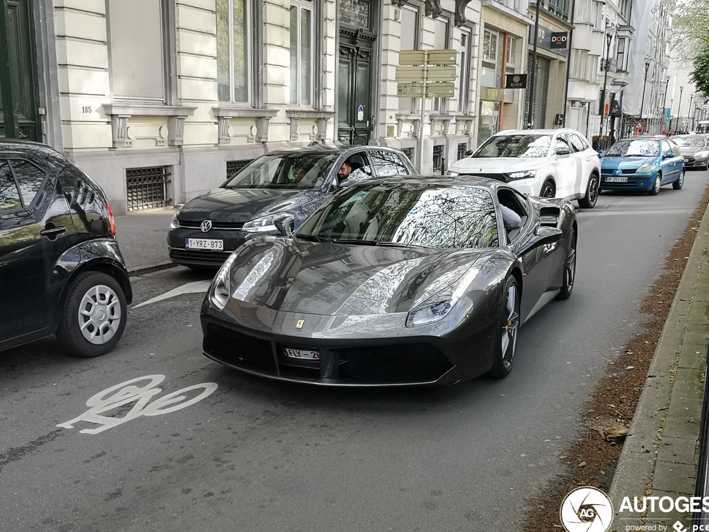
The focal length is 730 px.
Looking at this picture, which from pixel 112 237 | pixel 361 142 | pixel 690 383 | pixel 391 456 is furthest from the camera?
pixel 361 142

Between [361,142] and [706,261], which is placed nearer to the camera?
[706,261]

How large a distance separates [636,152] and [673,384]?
60.7 ft

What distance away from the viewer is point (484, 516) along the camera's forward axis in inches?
135

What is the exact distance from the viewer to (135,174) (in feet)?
46.4

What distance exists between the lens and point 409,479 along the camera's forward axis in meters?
3.76

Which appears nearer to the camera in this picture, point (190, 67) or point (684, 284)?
point (684, 284)

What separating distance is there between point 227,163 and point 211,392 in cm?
1227

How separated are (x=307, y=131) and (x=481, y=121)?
1617cm

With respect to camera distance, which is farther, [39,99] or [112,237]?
[39,99]

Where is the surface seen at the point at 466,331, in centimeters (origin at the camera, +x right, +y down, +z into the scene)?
(70, 41, 455)

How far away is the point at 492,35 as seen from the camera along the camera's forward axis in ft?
111

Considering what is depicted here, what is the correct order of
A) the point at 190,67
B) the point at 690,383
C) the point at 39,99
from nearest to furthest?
1. the point at 690,383
2. the point at 39,99
3. the point at 190,67

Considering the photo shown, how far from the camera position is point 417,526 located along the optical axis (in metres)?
3.30

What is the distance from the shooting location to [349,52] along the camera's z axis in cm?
2196

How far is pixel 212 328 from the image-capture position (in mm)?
4929

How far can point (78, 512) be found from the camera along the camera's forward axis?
135 inches

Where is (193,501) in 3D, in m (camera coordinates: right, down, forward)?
(-0.77, 1.13, 3.51)

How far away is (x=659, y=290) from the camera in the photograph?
8359 mm

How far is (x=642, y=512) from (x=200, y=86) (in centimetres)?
1386

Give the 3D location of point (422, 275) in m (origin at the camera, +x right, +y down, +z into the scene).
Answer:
(0.45, 0.06, 4.89)

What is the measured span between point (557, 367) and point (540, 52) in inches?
1597

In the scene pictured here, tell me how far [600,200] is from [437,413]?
16.5 metres
